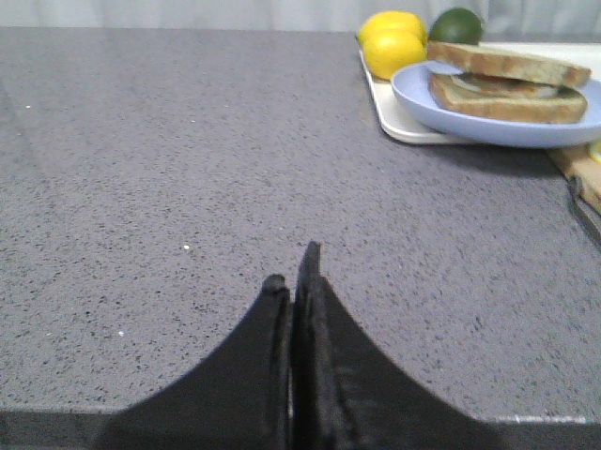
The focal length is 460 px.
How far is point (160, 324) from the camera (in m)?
0.278
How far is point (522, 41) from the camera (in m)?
0.718
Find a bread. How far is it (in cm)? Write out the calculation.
Location: (485, 60)
Edge pixels: (506, 77), (510, 52)
Apparent size = sqrt((510 - 506)^2 + (77 - 52)^2) = 25 px
True size ≈ 2.2 cm
Distance from the camera = focal length * true size / apparent size = 460 * 2.2 / 25 = 40.5 cm
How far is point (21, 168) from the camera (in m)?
0.415
